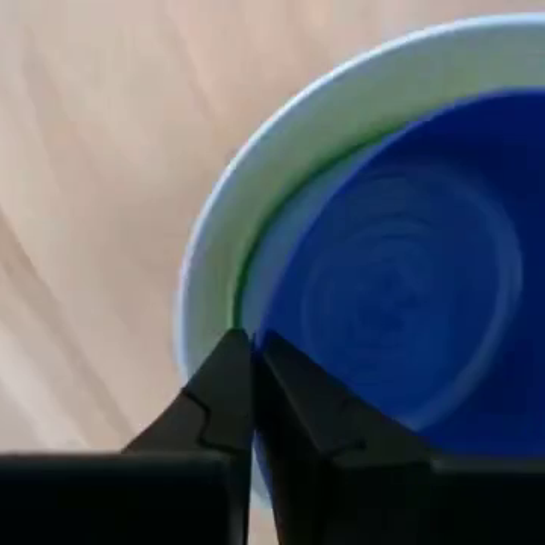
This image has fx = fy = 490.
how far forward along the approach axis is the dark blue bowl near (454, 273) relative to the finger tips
52mm
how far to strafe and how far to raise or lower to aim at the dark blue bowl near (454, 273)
68mm right / 0mm up
